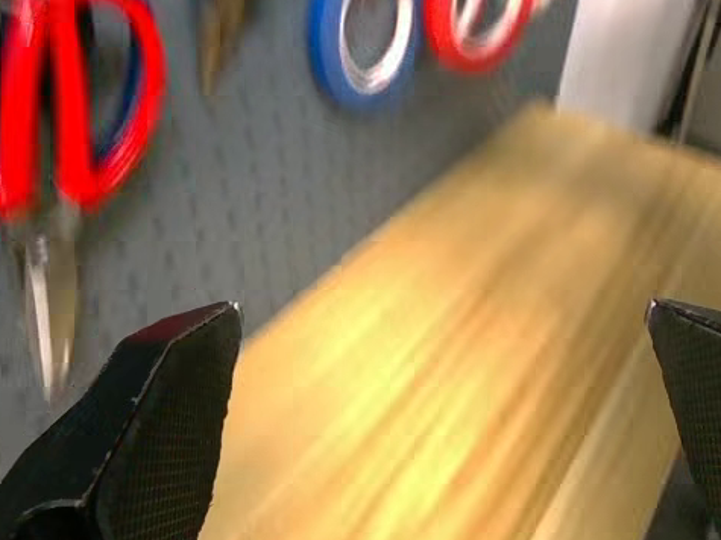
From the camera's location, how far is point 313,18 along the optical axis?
1.090 feet

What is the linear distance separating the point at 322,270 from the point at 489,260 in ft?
0.45

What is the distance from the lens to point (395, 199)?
1.715 ft

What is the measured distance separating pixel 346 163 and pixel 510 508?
0.26m

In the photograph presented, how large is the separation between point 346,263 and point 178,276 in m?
0.17

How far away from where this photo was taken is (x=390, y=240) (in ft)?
1.67

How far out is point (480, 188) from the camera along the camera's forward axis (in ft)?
1.85

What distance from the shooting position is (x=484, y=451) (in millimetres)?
370

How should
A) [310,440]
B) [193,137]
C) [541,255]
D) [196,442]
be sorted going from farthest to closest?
[541,255]
[310,440]
[193,137]
[196,442]

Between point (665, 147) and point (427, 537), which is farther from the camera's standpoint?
point (665, 147)

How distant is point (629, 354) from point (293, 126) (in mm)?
283

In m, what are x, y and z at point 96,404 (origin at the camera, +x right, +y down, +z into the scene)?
(-0.030, 0.015, 0.069)

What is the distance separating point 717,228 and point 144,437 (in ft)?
1.88

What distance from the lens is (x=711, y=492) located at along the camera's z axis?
8.3 cm

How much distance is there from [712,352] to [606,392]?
0.35 meters

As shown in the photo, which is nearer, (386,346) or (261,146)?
(261,146)

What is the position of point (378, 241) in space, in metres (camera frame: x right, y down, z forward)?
(0.015, -0.023, 0.506)

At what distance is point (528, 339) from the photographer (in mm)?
433

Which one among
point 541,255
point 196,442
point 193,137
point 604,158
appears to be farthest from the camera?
point 604,158

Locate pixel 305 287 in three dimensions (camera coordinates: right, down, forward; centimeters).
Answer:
(-4.2, 1.4, 46.3)

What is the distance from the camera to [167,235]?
33.2 cm

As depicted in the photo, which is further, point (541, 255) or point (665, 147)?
point (665, 147)

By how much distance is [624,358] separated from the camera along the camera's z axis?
16.52 inches
